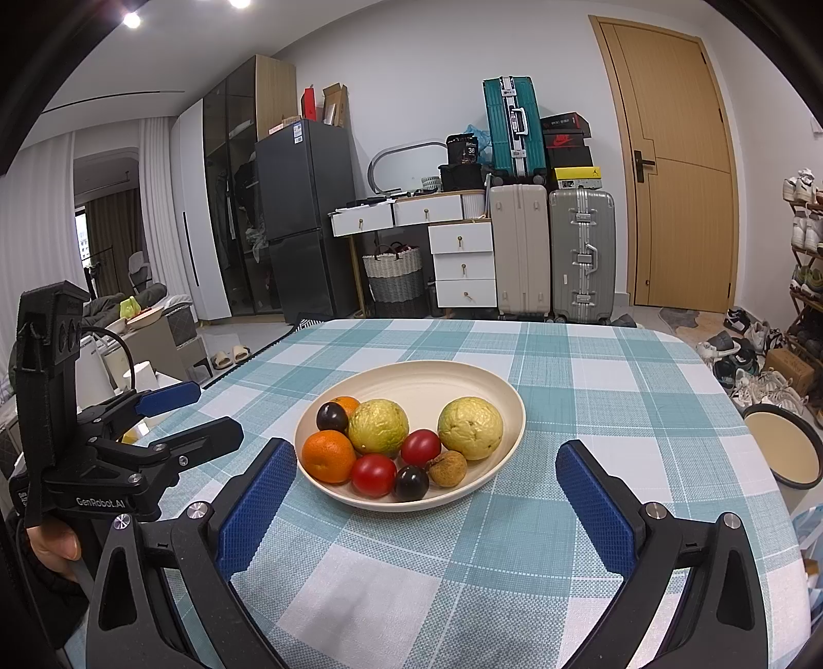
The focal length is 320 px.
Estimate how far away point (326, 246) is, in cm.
204.4
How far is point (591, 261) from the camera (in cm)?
171.9
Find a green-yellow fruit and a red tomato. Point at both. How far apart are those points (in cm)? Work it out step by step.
Green-yellow fruit: pixel (469, 426), depth ≈ 22.3 cm
Red tomato: pixel (373, 472), depth ≈ 21.2 cm
Gap in the image plane ≈ 7.7 cm
Depth gap = 22.3 − 21.2 = 1.1 cm
Straight-line distance = √(gap in the image plane² + depth gap²) = √(7.7² + 1.1²) = 7.8 cm
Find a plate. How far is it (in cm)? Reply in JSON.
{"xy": [421, 386], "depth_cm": 35.5}
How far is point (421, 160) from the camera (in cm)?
203.5
